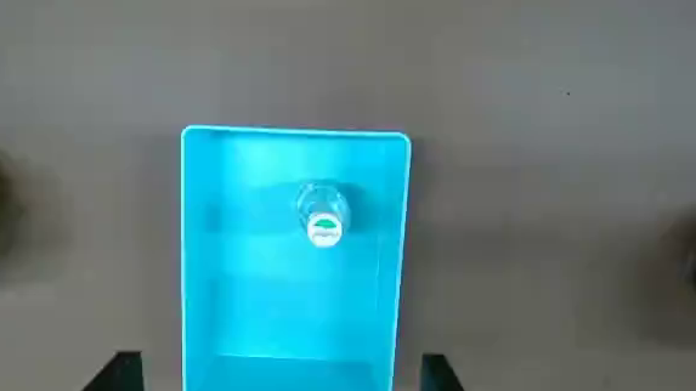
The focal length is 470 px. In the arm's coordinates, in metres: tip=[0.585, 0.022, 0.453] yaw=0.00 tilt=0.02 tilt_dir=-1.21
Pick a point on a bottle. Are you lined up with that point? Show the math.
Bottle: pixel (322, 215)
Where the gripper would land: (304, 214)
Gap right in the image ≈ 0.018 m
Gap up in the image ≈ 0.004 m
Image right, in the arm's axes = (cos(yaw), sin(yaw)) = (cos(0.00), sin(0.00)) = (1.000, 0.000)
Image up, in the arm's axes = (-sin(yaw), cos(yaw)) = (0.000, 1.000)
Move = gap right · image right + gap up · image up = 0.018 · (1.000, 0.000) + 0.004 · (0.000, 1.000) = (0.018, 0.004) m
Goal = tip + move = (0.585, 0.022) + (0.018, 0.004) = (0.603, 0.026) m
Length of the move = √(0.018² + 0.004²) = 0.018 m
Lined up (within 0.02 m)? 0.018 < 0.02, so yes
